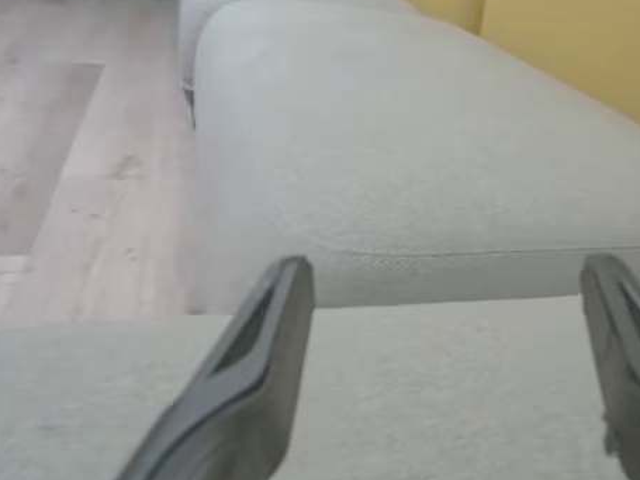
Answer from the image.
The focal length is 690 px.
real distance pixel (335, 258) to pixel (590, 6)	84.1 centimeters
camera-to-pixel (111, 254) distance	116.5 centimeters
more distant: pixel (13, 168) or pixel (542, 179)	Pixel (13, 168)
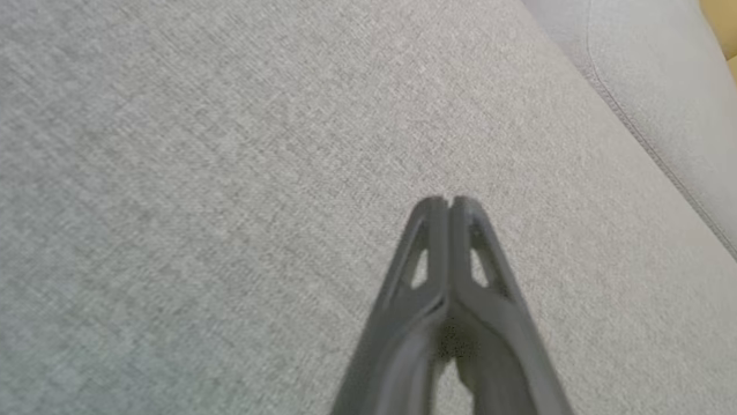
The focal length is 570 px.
real distance pixel (359, 304) to pixel (198, 330)	4.5 centimeters
camera-to-pixel (272, 286) distance	14.7 centimeters
more distant: pixel (359, 304) or pixel (67, 363)	Pixel (359, 304)
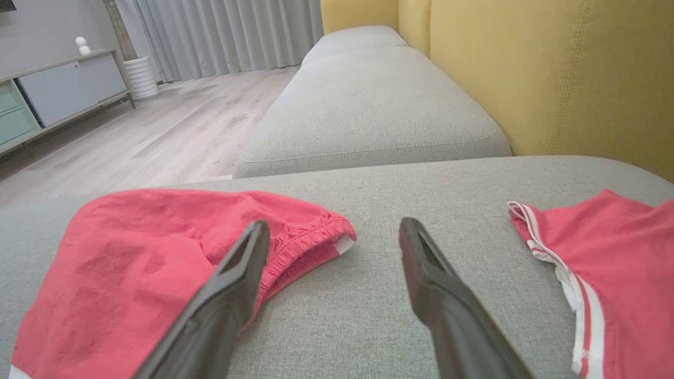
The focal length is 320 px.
real distance pixel (569, 238) to pixel (289, 242)	22.8 centimeters
camera-to-pixel (289, 242) distance	26.2 centimeters
more distant: pixel (18, 5) or pixel (569, 238)	Pixel (18, 5)
